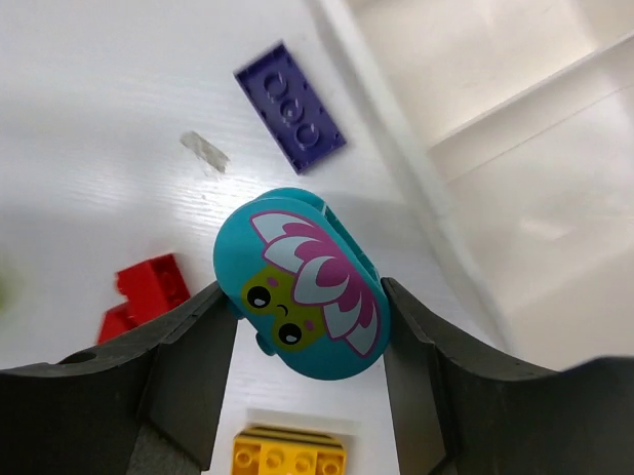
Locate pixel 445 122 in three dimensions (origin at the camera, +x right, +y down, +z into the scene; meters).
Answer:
(0.071, -0.063, 0.220)

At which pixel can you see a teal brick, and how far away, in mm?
(300, 289), 120 mm

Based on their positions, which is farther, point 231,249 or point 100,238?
point 100,238

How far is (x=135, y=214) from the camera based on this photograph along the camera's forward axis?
9.18 inches

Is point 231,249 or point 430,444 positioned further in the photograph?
point 231,249

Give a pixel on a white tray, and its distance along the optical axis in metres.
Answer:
(541, 197), 0.220 metres

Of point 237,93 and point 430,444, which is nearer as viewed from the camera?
point 430,444

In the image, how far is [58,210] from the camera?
23.5cm

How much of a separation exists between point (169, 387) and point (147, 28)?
0.214 meters

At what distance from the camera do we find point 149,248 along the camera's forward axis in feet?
0.769

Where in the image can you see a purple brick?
[290, 107]

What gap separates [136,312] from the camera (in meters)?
0.206

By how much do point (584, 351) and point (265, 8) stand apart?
10.42 inches

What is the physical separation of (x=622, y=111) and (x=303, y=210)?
0.206 meters

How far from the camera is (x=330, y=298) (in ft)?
0.393

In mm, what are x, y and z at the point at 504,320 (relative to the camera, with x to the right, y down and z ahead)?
(107, 47, 227)

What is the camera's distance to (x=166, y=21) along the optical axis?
0.224 meters

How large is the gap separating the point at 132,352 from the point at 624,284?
254 millimetres

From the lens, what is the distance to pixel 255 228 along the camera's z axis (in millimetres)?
118

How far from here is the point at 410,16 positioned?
0.710ft
